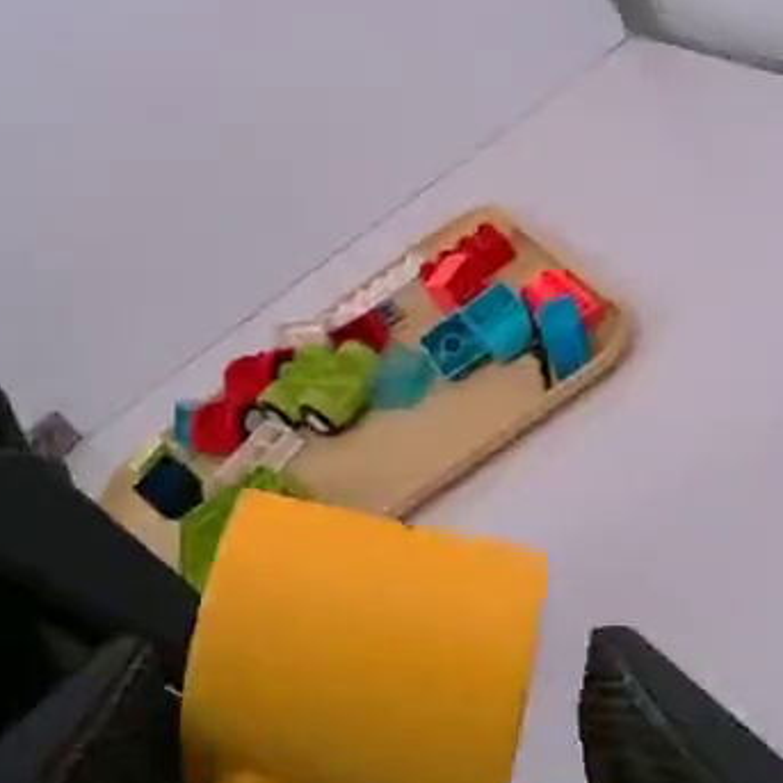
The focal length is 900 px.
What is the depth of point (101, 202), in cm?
74.9
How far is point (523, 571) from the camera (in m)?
0.085
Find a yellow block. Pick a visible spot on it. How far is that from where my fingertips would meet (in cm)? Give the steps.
Where the fingertips would meet: at (374, 681), depth ~ 9.5 cm
Yellow block: at (361, 644), depth ~ 8.0 cm
Forward = object depth - fingertip depth = 8.0 - 9.5 = -1.5 cm
Right of the fingertips ~ -0.1 cm
Down from the fingertips ~ -0.9 cm
Total distance = sqrt(forward**2 + right**2 + down**2) = sqrt((-1.5)**2 + (-0.1)**2 + (-0.9)**2) = 1.8 cm
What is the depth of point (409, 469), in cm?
50.4
